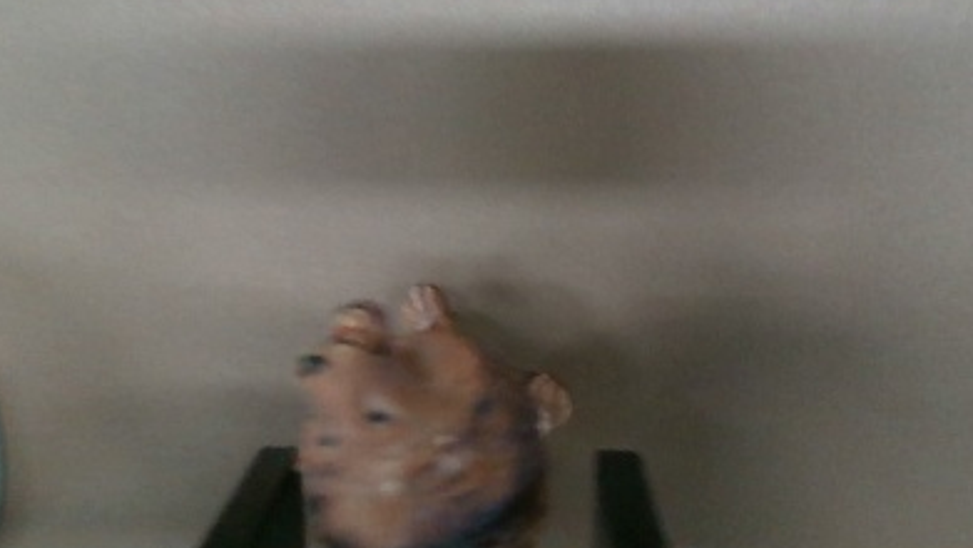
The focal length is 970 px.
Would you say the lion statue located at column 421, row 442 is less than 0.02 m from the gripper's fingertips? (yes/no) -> No.
